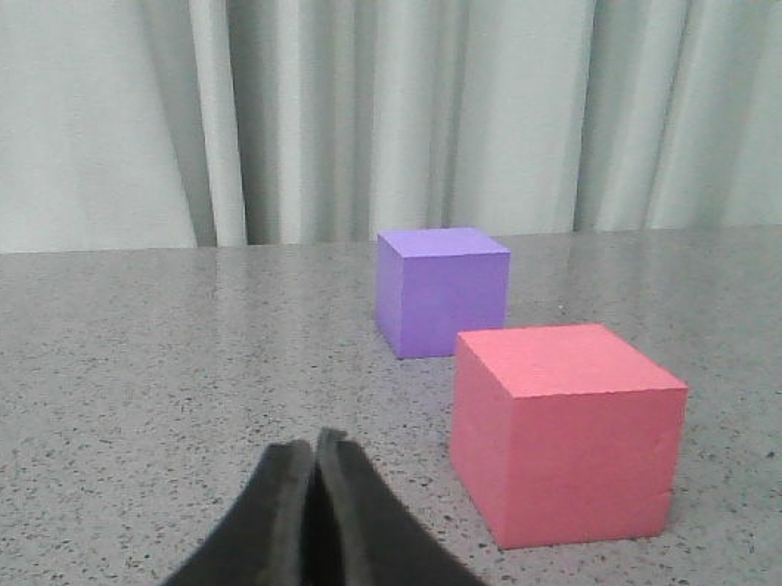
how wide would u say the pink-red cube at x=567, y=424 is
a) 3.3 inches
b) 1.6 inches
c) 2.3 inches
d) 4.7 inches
a)
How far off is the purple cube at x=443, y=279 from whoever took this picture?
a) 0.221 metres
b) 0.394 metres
b)
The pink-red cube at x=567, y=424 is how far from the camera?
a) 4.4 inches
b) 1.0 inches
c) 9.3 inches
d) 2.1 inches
c)
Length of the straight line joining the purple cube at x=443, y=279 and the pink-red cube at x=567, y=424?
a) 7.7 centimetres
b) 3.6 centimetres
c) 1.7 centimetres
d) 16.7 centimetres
d)
